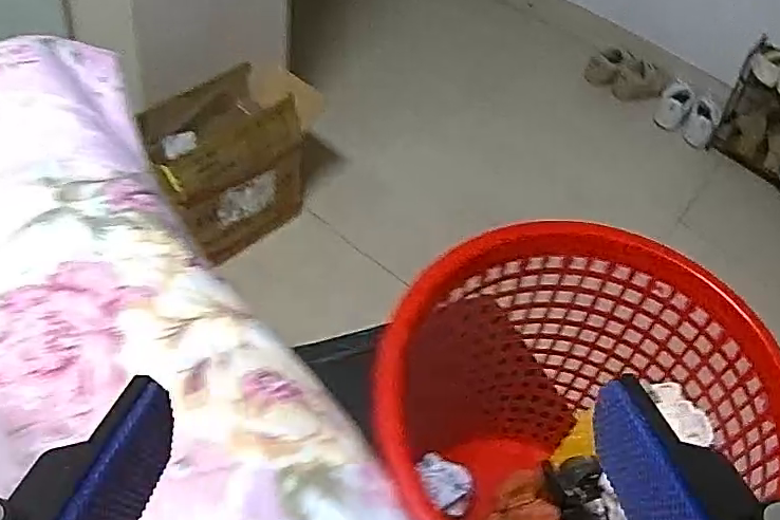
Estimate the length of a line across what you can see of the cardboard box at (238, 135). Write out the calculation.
Real span ~ 28.9 cm
Edge pixels: (212, 79), (280, 223)
Span in pixels = sqrt((280 - 212)**2 + (223 - 79)**2) = 159 px
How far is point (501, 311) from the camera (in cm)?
33.9
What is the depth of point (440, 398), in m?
0.361
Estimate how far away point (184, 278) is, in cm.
25.6
